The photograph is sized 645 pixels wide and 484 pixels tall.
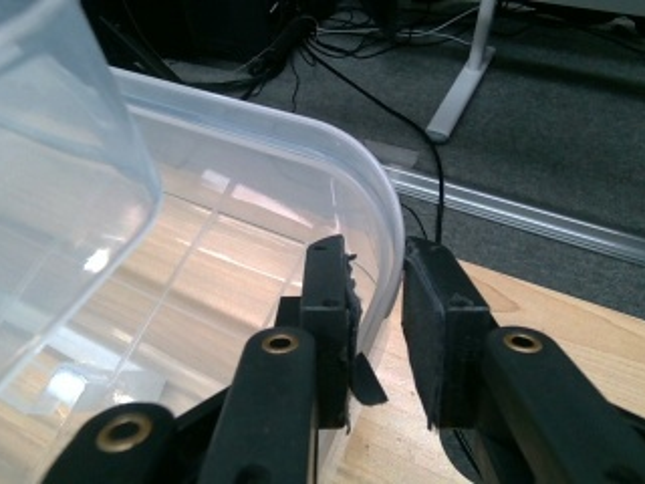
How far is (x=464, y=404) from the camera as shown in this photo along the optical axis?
0.08 meters

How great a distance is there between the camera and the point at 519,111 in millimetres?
1264

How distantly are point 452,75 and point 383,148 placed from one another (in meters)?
0.41

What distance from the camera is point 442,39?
1.51 meters

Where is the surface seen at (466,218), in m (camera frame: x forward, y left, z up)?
(1.061, -0.355, 0.057)

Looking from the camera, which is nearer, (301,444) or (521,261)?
(301,444)

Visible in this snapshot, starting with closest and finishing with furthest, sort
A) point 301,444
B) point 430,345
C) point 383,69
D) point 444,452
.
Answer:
point 301,444 → point 430,345 → point 444,452 → point 383,69

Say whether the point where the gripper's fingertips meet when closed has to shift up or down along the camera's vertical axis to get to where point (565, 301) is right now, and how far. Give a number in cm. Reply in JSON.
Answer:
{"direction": "down", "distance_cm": 2.3}

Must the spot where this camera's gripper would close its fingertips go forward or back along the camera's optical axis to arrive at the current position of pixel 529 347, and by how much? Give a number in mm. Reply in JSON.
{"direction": "back", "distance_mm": 43}

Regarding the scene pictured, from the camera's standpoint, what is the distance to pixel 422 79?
1398 millimetres

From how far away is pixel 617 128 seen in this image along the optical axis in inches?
47.12

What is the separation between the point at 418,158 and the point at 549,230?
1.261 ft

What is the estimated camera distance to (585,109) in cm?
125.0

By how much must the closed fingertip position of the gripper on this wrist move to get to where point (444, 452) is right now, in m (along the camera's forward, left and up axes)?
(0.080, -0.042, -0.085)

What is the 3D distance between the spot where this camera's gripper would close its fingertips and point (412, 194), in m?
1.04

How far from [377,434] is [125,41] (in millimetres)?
1278

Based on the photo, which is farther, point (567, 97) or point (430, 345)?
point (567, 97)

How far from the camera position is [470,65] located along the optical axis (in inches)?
53.04

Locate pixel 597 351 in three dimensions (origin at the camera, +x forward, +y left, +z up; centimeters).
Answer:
(21.2, -13.7, -5.5)

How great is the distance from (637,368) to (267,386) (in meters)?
0.22

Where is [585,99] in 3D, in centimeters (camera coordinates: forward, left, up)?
(127.3, -78.6, 42.5)

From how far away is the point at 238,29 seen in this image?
4.431ft

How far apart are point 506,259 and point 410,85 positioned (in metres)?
0.68

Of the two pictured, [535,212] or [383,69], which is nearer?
[535,212]

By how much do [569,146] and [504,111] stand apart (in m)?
0.21

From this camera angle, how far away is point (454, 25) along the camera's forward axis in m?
1.53

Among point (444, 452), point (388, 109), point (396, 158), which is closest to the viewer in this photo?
point (444, 452)
